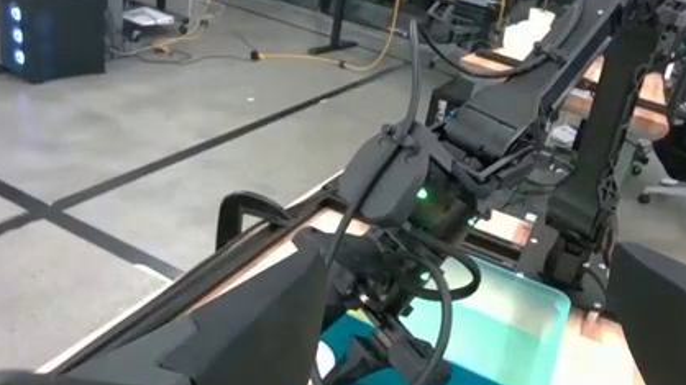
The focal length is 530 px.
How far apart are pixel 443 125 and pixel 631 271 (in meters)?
0.36

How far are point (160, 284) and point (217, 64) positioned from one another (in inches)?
107.30

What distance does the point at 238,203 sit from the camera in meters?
0.76

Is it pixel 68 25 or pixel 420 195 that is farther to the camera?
pixel 68 25

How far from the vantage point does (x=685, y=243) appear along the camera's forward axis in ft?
9.56

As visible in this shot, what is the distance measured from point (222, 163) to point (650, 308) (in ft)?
9.57

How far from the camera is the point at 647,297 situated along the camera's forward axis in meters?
0.09

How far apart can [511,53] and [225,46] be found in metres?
3.20

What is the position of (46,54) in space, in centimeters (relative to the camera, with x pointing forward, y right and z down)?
(349.9, -180.0, -85.3)

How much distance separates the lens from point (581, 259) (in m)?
0.69

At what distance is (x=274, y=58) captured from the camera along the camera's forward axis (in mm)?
4771

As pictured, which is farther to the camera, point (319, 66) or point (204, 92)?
point (319, 66)

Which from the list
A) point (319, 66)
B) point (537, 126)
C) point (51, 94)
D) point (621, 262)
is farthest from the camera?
point (319, 66)

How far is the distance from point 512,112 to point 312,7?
551.4 cm

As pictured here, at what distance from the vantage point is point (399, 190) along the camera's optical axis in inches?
14.75

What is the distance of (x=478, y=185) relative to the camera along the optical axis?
39.5 cm

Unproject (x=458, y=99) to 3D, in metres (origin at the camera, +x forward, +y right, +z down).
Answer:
(2.958, 0.662, -0.534)

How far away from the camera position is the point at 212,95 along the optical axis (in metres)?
3.78

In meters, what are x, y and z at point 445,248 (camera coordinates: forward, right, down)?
(0.418, 0.082, 0.044)

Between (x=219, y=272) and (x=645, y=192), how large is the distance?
3379 mm

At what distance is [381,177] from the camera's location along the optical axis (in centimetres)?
38.8

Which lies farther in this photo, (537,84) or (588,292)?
(588,292)

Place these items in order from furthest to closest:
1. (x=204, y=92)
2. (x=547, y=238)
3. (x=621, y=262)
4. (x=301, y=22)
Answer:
1. (x=301, y=22)
2. (x=204, y=92)
3. (x=547, y=238)
4. (x=621, y=262)
